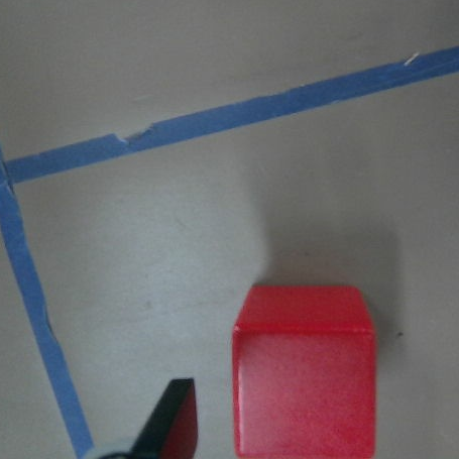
Prompt: Give the straight-line distance between the red block at pixel (304,340) and the tool tip. In cm, please. Reply in plain English.
Response: The fingertips are 1.8 centimetres from the red block at pixel (304,340).

